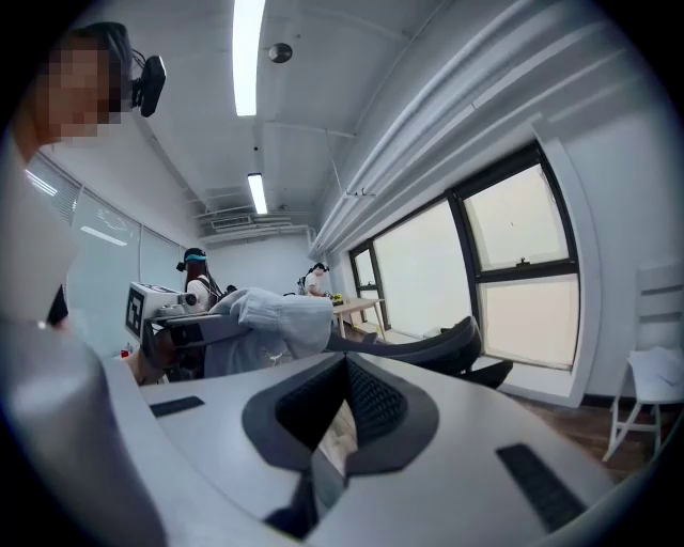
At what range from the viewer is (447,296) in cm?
163.8

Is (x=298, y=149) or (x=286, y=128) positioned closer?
(x=286, y=128)

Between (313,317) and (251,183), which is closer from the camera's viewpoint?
(313,317)

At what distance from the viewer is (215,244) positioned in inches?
136.59

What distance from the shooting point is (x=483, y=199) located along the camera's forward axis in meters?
1.06

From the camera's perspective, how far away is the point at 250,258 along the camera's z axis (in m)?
3.79

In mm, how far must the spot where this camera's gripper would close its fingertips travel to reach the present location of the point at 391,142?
1320

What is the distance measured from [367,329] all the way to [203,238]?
13.828 feet

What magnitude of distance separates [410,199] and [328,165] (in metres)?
1.99

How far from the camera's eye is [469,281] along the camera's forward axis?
4.199 ft

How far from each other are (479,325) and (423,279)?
0.86 m

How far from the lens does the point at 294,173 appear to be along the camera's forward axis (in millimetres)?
2701

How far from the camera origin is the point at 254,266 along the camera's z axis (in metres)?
3.81

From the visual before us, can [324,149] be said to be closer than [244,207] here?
Yes

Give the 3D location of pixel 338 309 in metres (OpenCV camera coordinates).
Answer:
(-0.101, 0.486, 2.238)

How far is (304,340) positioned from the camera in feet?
0.47

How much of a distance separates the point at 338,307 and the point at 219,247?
351.5 centimetres

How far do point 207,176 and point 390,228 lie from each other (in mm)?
3335

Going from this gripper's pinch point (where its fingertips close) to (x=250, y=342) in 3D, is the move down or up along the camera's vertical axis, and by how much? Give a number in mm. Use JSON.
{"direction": "down", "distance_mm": 22}

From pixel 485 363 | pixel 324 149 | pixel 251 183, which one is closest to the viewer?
pixel 485 363

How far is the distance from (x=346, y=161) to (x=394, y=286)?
215.6 cm

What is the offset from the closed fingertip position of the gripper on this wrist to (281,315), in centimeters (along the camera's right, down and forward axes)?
(-4.9, -1.7, 2.8)

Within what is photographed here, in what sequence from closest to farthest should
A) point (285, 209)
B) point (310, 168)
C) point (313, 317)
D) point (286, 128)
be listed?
point (313, 317)
point (286, 128)
point (310, 168)
point (285, 209)

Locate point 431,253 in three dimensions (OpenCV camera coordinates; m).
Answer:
(1.007, -0.249, 1.754)

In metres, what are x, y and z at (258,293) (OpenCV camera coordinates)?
(-0.082, 0.017, 0.139)

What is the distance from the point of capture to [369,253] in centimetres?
288.7

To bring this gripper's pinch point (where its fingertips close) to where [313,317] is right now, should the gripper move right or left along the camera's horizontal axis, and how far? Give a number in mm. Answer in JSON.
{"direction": "left", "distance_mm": 23}
